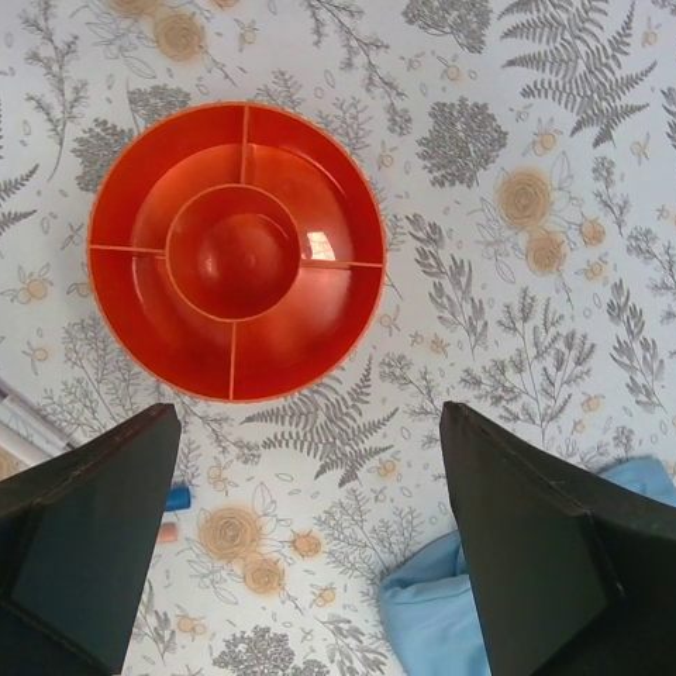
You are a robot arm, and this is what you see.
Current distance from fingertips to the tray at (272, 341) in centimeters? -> 19.5 centimetres
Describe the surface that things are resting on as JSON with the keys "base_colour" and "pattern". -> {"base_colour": "white", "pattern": "grey ferns and leafy sprigs with beige flowers"}
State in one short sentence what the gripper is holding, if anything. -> The gripper's jaws are open and it isn't holding anything.
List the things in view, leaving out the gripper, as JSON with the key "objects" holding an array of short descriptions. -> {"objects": ["round red-orange divided tray", "light blue cloth", "white and grey pen-like items", "item with a blue end", "item with a pinkish-orange end", "white cloth or covering with a floral and fern pattern"]}
